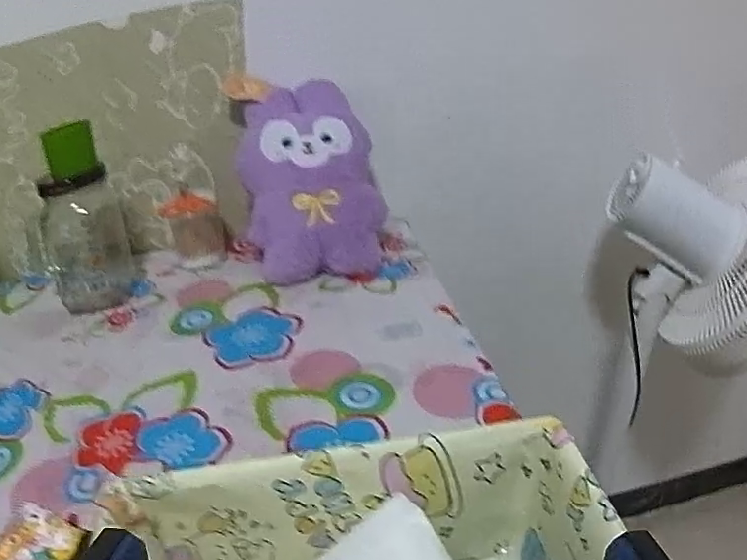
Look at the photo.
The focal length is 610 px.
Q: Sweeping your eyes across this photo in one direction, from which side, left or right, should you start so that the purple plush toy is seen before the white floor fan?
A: left
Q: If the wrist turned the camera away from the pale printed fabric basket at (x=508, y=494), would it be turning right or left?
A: left
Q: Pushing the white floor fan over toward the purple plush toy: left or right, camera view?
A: left
